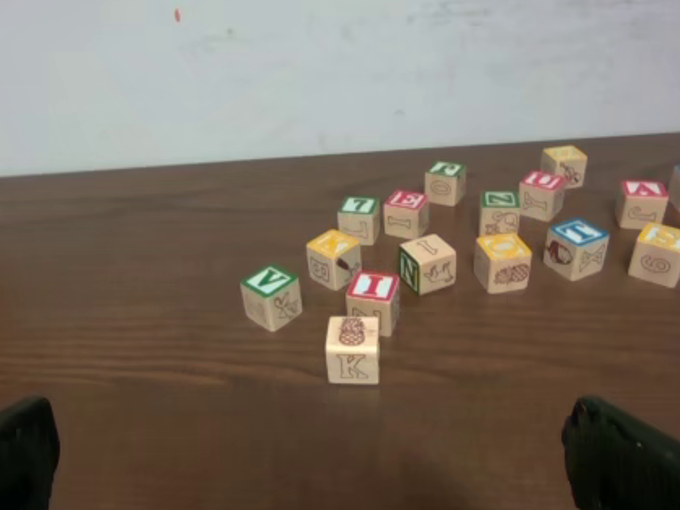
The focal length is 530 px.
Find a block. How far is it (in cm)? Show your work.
Pixel: (351, 346)
Endpoints: (352, 317), (352, 384)
Span in pixels = 384 - 317 = 67 px
Actual span: about 3.9 cm
Distance = focal length * actual span / span in pixels = 530 * 3.9 / 67 = 30.9 cm
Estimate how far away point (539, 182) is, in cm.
44.6
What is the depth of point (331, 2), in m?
0.536
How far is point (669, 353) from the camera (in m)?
0.312
